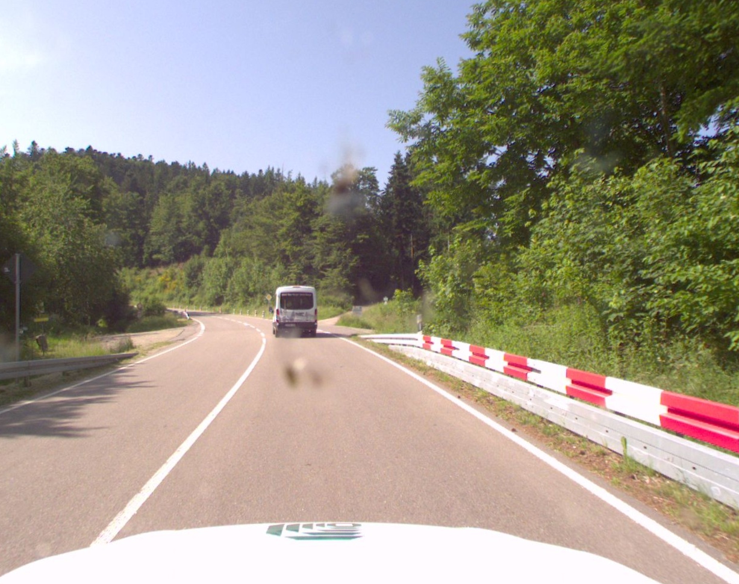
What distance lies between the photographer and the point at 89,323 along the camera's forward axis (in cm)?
6039

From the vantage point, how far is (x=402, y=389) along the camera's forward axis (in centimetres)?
1039

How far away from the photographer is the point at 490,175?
1745 centimetres

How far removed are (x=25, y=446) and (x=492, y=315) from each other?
11437 mm

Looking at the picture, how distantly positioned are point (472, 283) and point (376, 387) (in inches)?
404

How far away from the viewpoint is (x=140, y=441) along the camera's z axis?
21.2 feet

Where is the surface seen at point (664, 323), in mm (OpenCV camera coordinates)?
(4534, 498, 9717)

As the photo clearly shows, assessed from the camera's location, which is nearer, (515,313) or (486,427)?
(486,427)

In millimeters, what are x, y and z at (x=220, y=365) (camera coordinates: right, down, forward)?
(-4004, 1917, 14973)

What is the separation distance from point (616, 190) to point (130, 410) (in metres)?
10.2

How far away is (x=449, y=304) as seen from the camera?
1934 centimetres

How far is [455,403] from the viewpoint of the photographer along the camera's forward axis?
8.97 m

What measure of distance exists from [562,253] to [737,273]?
603 centimetres

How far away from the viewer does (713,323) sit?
9032 millimetres

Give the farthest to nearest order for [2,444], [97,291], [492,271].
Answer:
[97,291], [492,271], [2,444]

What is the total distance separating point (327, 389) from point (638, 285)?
5595 mm

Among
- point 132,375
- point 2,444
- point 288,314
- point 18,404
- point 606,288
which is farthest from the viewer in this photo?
point 288,314

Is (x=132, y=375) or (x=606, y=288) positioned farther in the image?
(x=132, y=375)

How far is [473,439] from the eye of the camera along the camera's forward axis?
21.5 ft

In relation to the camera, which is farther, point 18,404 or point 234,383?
point 234,383

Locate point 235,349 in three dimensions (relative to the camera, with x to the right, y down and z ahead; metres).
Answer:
(-4.88, 2.04, 20.43)

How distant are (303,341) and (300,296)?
10.1ft

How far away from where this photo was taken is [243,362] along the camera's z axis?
15.5m
